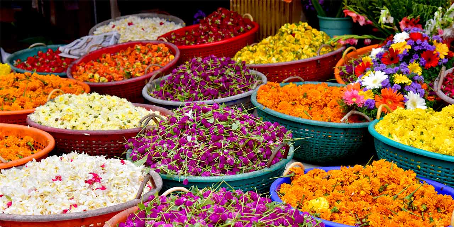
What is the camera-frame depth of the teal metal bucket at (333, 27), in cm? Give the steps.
Edges: (318, 25), (352, 27)
Real size across the view ≈ 31.7 cm
Size in the image = sqrt((352 - 318)^2 + (27 - 25)^2) = 34 px
Focal length ≈ 460 px
Depth = focal length * real size / size in the image = 460 * 31.7 / 34 = 428.9 cm
